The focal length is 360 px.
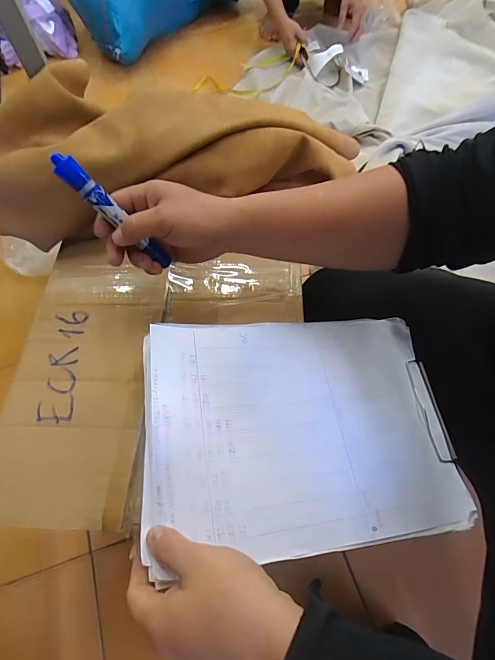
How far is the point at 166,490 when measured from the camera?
0.29m

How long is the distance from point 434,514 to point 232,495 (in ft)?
0.62

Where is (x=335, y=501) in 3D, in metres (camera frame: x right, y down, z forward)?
(0.079, 0.152, 0.321)

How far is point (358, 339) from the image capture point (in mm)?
410

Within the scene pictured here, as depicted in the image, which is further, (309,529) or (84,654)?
(84,654)

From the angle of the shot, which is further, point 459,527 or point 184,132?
point 184,132

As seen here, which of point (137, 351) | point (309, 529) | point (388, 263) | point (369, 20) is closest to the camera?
point (309, 529)

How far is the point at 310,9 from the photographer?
57.19 inches

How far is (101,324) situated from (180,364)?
0.14 m

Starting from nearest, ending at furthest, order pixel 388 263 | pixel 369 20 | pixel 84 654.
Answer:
pixel 388 263
pixel 84 654
pixel 369 20

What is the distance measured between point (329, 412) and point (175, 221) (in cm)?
23.2

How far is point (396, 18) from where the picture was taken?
54.36 inches

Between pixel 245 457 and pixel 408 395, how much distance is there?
0.639ft

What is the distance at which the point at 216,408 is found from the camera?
0.34 metres

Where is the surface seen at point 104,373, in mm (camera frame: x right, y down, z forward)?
(-154, 47, 389)

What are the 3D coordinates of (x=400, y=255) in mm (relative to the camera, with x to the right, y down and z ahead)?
(144, -70, 340)

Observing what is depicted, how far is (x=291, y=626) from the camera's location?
0.20 meters

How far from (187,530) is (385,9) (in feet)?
6.11

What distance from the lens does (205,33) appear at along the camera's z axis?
1.29 meters

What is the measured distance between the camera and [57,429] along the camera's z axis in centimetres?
35.8

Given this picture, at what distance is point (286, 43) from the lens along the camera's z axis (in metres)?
1.21

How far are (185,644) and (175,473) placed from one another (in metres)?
0.11

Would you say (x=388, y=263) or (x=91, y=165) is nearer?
(x=388, y=263)
